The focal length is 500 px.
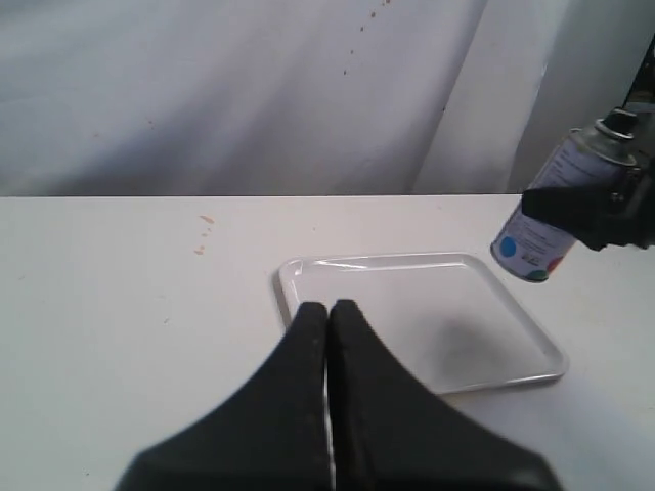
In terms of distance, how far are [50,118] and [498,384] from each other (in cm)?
67.6

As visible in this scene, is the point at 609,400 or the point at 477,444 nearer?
the point at 477,444

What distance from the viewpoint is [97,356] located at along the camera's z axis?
1.471 ft

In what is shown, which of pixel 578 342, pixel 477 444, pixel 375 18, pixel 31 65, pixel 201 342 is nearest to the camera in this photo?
pixel 477 444

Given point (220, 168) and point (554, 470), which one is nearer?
point (554, 470)

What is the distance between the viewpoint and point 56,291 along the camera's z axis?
510 millimetres

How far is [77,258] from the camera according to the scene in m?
0.558

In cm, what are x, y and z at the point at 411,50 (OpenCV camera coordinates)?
(14.5, -29.1, 85.3)

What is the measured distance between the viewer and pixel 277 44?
0.779 metres

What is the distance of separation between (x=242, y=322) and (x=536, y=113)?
2.331ft

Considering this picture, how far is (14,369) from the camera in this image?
0.422 meters

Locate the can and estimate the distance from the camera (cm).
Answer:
(537, 229), 41.1 cm

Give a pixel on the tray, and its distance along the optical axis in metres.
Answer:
[410, 307], 0.577 metres

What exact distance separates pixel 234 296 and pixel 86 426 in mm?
193

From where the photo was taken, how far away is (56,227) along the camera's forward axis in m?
0.601

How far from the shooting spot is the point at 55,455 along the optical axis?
366 millimetres

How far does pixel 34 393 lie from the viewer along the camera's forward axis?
1.333 ft

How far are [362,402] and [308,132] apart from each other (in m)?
0.821

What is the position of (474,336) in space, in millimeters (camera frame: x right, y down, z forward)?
(161, 123, 549)
